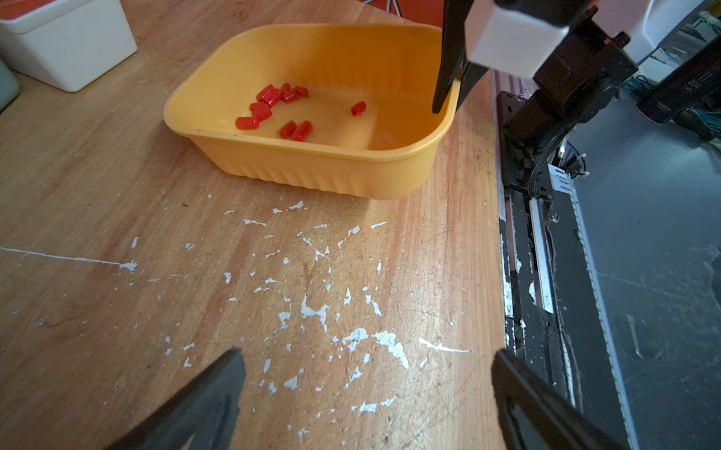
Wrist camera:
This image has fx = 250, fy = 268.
Does the storage box at (369,155) fit in 9.6 cm of space side to side? Write 1 for yes and 0 for no.
0
In the actual world, the storage box at (369,155) is how far from the white bin at (68,39)? Use cm. Just the number.
32.0
Who is nearer to the camera, the white bin at (68,39) or the storage box at (369,155)?
storage box
